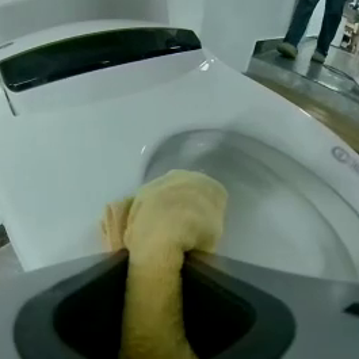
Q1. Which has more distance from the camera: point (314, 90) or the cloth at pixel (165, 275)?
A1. point (314, 90)

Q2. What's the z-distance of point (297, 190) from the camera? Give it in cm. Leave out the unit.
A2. 29.5

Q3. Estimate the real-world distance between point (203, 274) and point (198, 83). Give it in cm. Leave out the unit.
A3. 26.5

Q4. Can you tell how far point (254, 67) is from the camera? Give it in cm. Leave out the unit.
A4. 112.1

